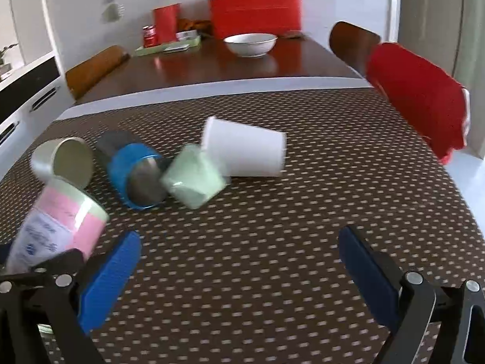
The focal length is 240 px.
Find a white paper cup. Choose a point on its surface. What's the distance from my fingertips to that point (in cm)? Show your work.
Where the fingertips would meet: at (240, 227), depth ≈ 12.9 cm
White paper cup: at (243, 150), depth ≈ 26.5 cm
Forward = object depth - fingertip depth = 26.5 - 12.9 = 13.6 cm
Right of the fingertips ≈ 0.4 cm
Down from the fingertips ≈ -4.7 cm
Total distance = √(forward² + right² + down²) = √(13.6² + 0.4² + (-4.7)²) = 14.4 cm
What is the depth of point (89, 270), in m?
0.07
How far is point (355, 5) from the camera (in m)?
1.06
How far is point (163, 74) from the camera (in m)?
0.69
